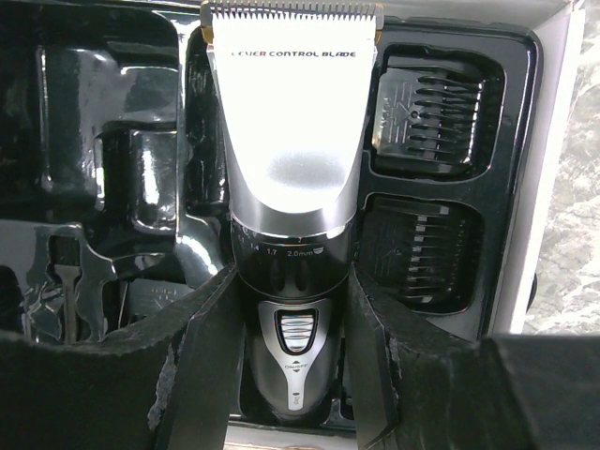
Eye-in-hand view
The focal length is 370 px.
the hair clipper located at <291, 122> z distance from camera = 91 millimetres
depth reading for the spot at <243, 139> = 91 millimetres
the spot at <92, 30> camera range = 175 millimetres
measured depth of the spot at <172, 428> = 72 millimetres
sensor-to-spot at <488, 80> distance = 151 millimetres
